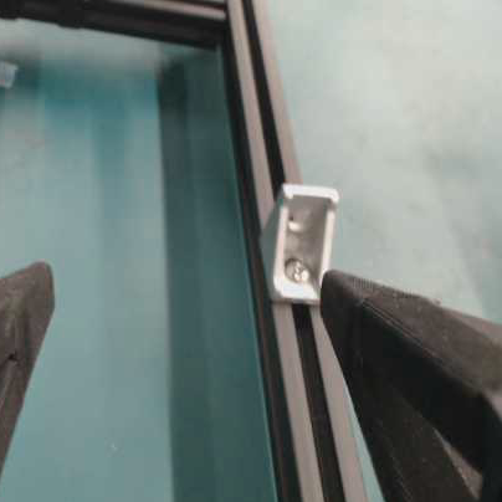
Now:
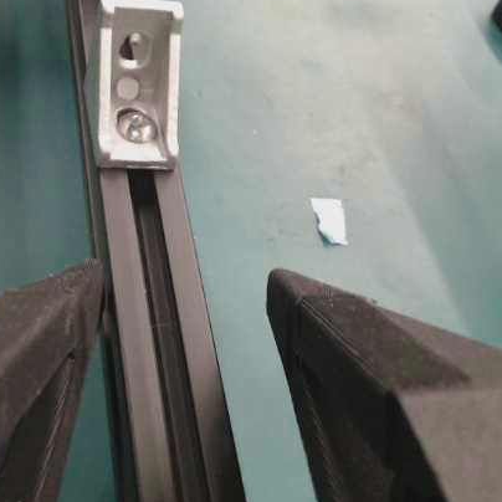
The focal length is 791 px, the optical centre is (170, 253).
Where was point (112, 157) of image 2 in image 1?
[282, 294]
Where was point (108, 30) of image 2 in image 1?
[286, 208]
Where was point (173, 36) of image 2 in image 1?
[329, 213]
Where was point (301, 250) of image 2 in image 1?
hidden
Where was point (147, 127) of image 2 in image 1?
[305, 272]
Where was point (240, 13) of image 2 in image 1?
[360, 162]
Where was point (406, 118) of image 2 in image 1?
[490, 255]
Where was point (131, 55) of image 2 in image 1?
[297, 222]
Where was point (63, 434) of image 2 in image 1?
on the gripper
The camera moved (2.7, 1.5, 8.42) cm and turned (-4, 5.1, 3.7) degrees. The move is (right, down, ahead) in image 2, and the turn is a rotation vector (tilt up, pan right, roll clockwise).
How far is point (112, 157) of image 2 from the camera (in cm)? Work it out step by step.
In image 1: (282, 294)
Lens distortion: small
With the camera's turn undone = (282, 294) rotated by (4, -5.1, -3.7) degrees = (211, 234)
Shift in x = 211 - 112 = 99 px
Pixels from centre = 211 - 170 = 41 px
Depth = (focal length * move right - pixels from centre * move ahead) / shift = (791 * 2.7 - 41 * 8.42) / 99 = (2135.7 - 345.22) / 99 = 1790.48 / 99 = 18.1 cm
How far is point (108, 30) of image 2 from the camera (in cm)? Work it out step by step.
In image 1: (286, 208)
Lens distortion: small
With the camera's turn undone = (286, 208) rotated by (4, -5.1, -3.7) degrees = (210, 148)
Shift in y = 148 - 30 = 118 px
Pixels from centre = 148 - 253 = -105 px
Depth = (focal length * move down - pixels from centre * move ahead) / shift = (791 * 1.5 - (-105) * 8.42) / 118 = (1186.5 - (-884.1)) / 118 = 2070.6 / 118 = 17.5 cm
